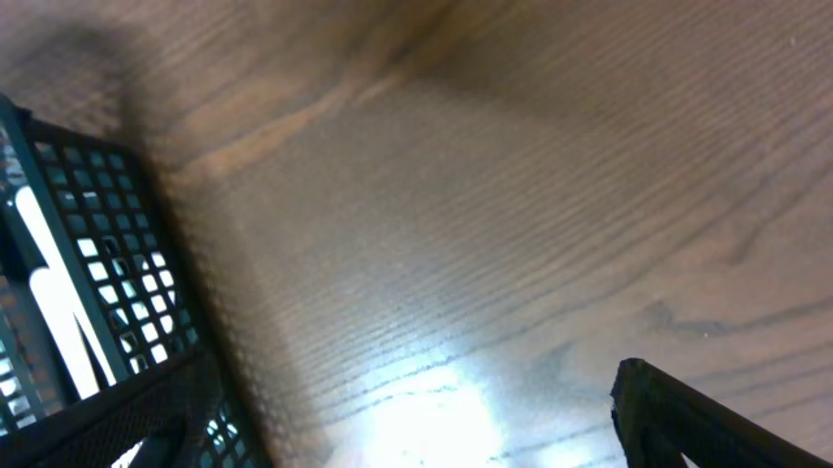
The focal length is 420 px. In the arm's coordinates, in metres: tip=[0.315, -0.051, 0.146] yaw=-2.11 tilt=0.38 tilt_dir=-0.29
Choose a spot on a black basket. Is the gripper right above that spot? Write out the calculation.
Black basket: pixel (82, 173)
Going straight down, the gripper lands at: (439, 276)
Gap right in the image: about -0.182 m
Gap up in the image: about 0.057 m
Image right, in the arm's axes = (cos(yaw), sin(yaw)) = (cos(-2.11), sin(-2.11)) = (-0.513, -0.858)
Image up, in the arm's axes = (-sin(yaw), cos(yaw)) = (0.858, -0.513)
Move = gap right * image right + gap up * image up = -0.182 * (-0.513, -0.858) + 0.057 * (0.858, -0.513) = (0.142, 0.127) m
Target = tip + move = (0.315, -0.051) + (0.142, 0.127) = (0.457, 0.076) m
Distance to move = sqrt(0.142^2 + 0.127^2) = 0.191 m
Lined up (within 0.02 m)? 0.191 >= 0.02, so no
